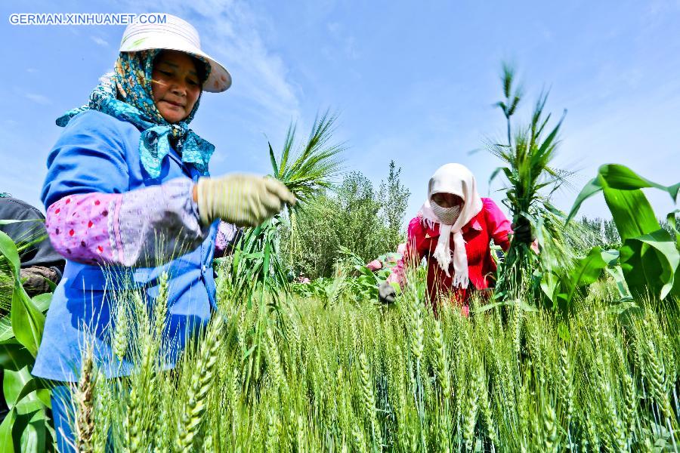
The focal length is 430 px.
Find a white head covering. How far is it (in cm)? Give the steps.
Pixel: (469, 209)
Edge pixels: (452, 164), (454, 286)
Size in the image = sqrt((454 - 452)**2 + (286 - 164)**2) = 122 px
Actual size ~ 66.4 cm
Distance = focal length * actual size / size in the image = 430 * 66.4 / 122 = 234.0 cm
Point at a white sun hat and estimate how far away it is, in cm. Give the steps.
Pixel: (174, 41)
Edge pixels: (131, 23), (230, 75)
Size in the image = sqrt((230 - 131)**2 + (75 - 23)**2) = 112 px
Actual size ~ 31.6 cm
Distance = focal length * actual size / size in the image = 430 * 31.6 / 112 = 121.3 cm
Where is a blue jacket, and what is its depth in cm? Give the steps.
Pixel: (94, 289)
Edge pixels: (107, 115), (121, 373)
Size in the image = sqrt((121 - 107)**2 + (373 - 115)**2) = 258 px
Actual size ~ 59.5 cm
Distance = focal length * actual size / size in the image = 430 * 59.5 / 258 = 99.2 cm
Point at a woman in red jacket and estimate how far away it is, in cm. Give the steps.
Pixel: (454, 238)
Edge pixels: (431, 300), (474, 176)
Size in the image = sqrt((474 - 431)**2 + (300 - 176)**2) = 131 px
Actual size ~ 70.0 cm
Distance = focal length * actual size / size in the image = 430 * 70.0 / 131 = 229.8 cm
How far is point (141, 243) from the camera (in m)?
0.850
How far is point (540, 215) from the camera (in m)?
1.509
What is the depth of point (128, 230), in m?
0.837
